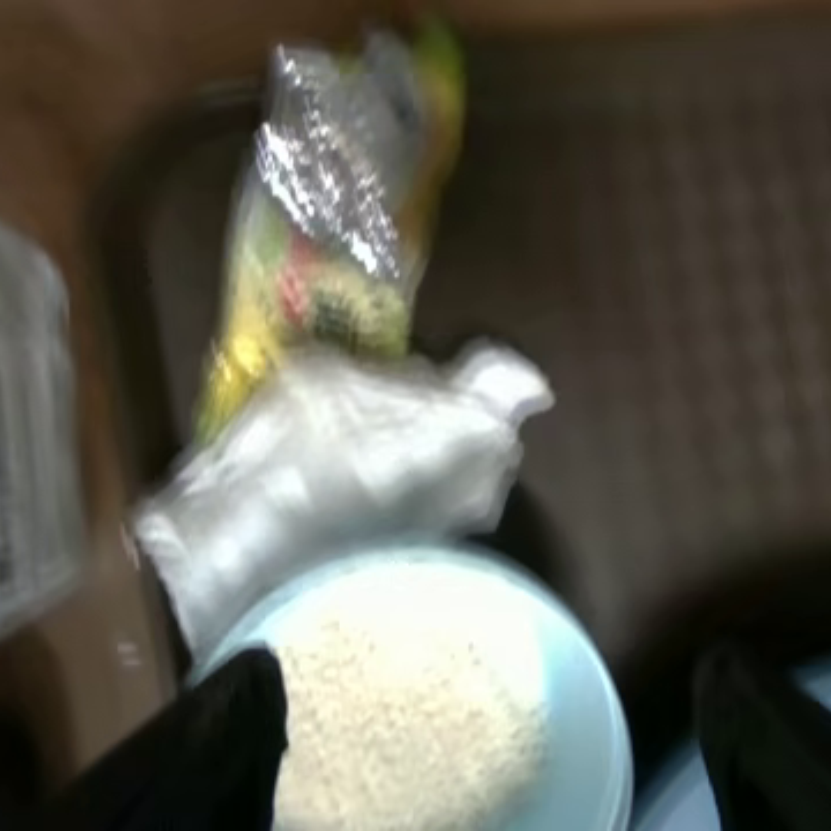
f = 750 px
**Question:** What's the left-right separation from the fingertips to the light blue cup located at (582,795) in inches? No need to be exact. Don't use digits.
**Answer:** one inch to the right

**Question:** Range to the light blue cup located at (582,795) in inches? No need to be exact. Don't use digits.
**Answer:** nine inches

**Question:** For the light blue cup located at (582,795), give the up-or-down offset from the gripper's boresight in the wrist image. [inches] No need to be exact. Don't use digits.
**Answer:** five inches down

